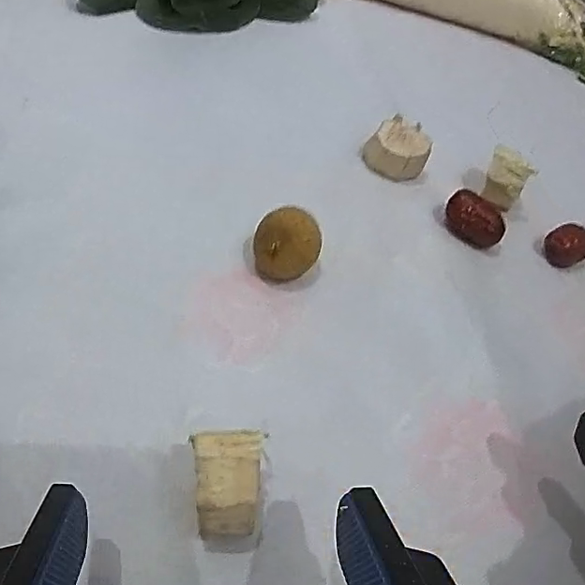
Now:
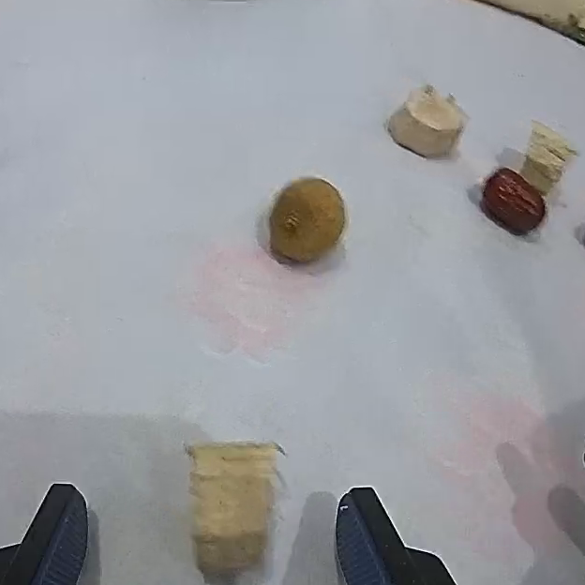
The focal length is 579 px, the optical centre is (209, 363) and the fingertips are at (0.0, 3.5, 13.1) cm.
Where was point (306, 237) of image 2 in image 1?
[286, 259]
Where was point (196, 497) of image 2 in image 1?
[198, 475]
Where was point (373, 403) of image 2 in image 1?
[350, 401]
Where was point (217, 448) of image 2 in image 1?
[215, 435]
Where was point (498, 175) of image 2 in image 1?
[458, 196]
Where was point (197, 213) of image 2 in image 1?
[189, 240]
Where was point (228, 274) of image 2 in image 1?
[219, 293]
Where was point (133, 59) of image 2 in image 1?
[129, 94]
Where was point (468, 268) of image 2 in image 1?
[435, 281]
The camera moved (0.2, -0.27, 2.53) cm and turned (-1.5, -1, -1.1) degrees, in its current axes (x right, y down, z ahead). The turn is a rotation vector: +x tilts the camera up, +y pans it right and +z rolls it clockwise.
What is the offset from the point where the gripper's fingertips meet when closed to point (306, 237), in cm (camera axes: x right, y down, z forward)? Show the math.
Match in image 1: (286, 259)
Lens distortion: small
Corrected for the turn = (286, 259) rotated by (1.5, 1, 1.1) degrees = (299, 245)
Disparity in y = 245 − 237 = 8 px, too small to triangulate
Depth ≈ 16.3 cm
Right of the camera = (x − centre x) × depth ÷ focal length = (306 − 209) × 16.3 ÷ 579 = 2.7 cm
Down from the camera = (y − centre y) × depth ÷ focal length = (237 − 363) × 16.3 ÷ 579 = -3.5 cm
From the fingertips = (right, down, depth) − fingertips = (2.7, -3.5, 16.3) − (0.0, 3.5, 13.1) = (2.7, -7.0, 3.2) cm
Between the fingers? no
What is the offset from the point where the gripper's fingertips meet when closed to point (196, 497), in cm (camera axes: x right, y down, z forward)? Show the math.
Match in image 1: (198, 475)
Lens distortion: small
Corrected for the turn = (198, 475) rotated by (1.5, 1, 1.1) degrees = (206, 459)
Disparity in y = 459 − 497 = -38 px
Pixels from centre = 459 − 363 = 96 px
Depth = (focal length × move down − pixels from centre × move ahead) ÷ disparity = (579 × (-0.27) − 96 × 2.53) ÷ (-38) = (-156.33 − 242.88) ÷ (-38) = -399.21 ÷ (-38) = 10.5 cm
Right of the camera = (x − centre x) × depth ÷ focal length = (196 − 209) × 10.5 ÷ 579 = -0.2 cm
Down from the camera = (y − centre y) × depth ÷ focal length = (497 − 363) × 10.5 ÷ 579 = 2.4 cm
From the fingertips = (right, down, depth) − fingertips = (-0.2, 2.4, 10.5) − (0.0, 3.5, 13.1) = (-0.2, -1.1, -2.6) cm
Between the fingers? maybe
